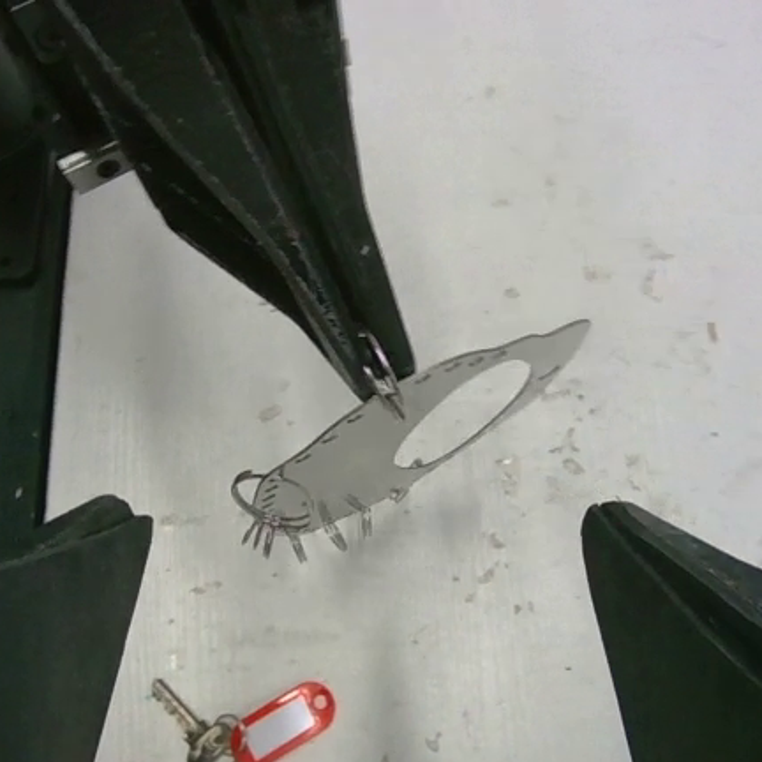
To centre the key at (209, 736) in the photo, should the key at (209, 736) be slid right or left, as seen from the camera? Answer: right
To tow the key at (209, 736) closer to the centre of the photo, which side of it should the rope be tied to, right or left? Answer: right
